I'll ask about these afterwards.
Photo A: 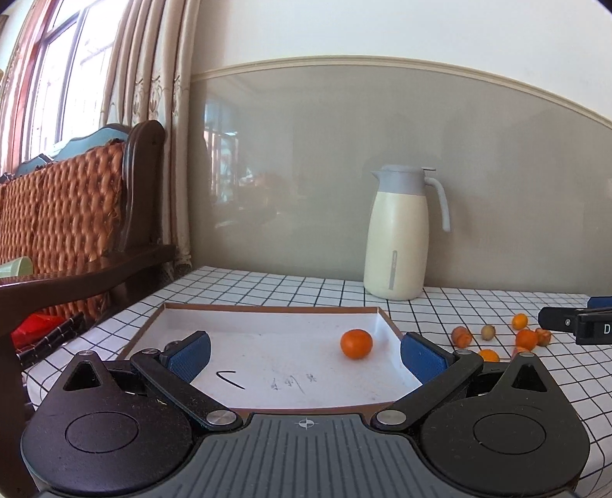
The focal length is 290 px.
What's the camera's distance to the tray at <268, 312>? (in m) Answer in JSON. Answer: {"result_m": 0.411}
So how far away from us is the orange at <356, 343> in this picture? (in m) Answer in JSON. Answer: {"result_m": 0.349}
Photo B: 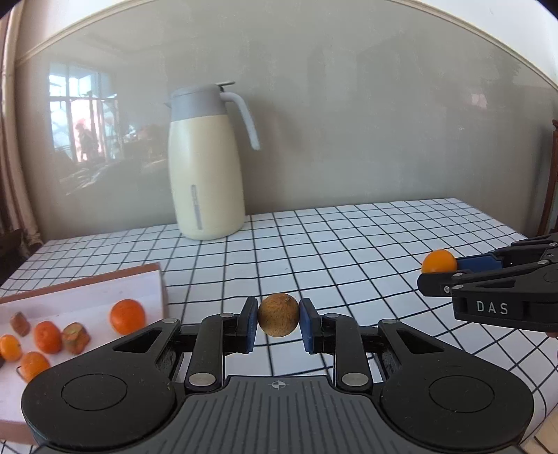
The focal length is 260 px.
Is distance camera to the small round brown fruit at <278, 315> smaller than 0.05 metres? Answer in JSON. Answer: {"result": false}
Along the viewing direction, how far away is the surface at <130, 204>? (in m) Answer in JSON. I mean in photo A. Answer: {"result_m": 0.606}
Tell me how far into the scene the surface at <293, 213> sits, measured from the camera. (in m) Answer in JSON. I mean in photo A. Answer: {"result_m": 0.721}
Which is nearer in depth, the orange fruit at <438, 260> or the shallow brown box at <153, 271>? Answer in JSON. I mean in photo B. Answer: {"result": "orange fruit"}
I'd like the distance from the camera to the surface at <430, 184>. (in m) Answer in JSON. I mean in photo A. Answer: {"result_m": 0.539}
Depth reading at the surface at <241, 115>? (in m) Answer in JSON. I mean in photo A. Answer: {"result_m": 0.698}
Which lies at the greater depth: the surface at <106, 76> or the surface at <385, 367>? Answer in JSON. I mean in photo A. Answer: {"result": "surface at <106, 76>"}
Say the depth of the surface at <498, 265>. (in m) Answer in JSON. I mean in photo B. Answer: {"result_m": 0.145}
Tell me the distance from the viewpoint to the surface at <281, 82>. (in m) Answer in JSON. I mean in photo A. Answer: {"result_m": 0.662}
